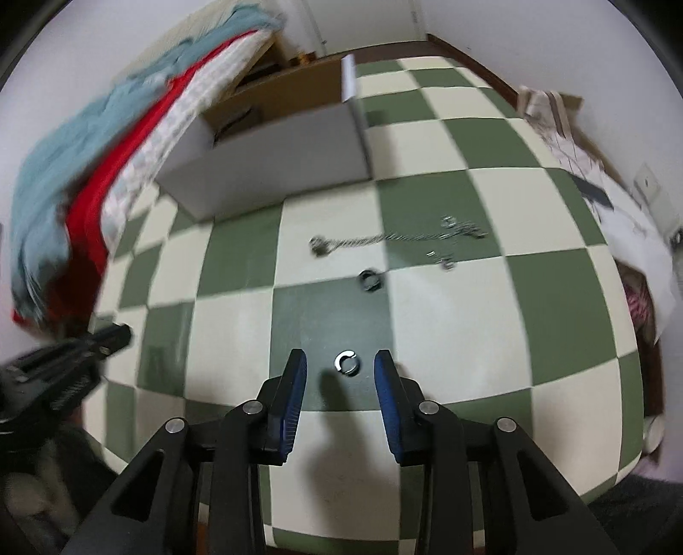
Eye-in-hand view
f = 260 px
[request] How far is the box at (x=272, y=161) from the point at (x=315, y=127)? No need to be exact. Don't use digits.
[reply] four centimetres
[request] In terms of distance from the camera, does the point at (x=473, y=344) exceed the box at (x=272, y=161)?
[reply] no
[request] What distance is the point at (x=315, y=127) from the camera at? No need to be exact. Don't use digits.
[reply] fifteen centimetres
